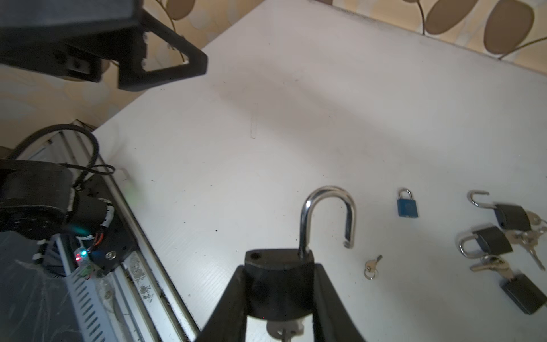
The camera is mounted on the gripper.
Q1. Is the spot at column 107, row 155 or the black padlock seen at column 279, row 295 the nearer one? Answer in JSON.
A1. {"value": "black padlock seen at column 279, row 295"}

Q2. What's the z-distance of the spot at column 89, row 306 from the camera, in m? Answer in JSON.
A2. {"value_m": 0.298}

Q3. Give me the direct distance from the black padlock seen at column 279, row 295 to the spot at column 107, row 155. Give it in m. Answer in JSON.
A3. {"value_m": 0.538}

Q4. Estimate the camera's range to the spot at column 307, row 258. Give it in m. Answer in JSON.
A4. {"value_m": 0.088}

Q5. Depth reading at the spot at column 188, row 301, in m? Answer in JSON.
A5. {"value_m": 0.287}

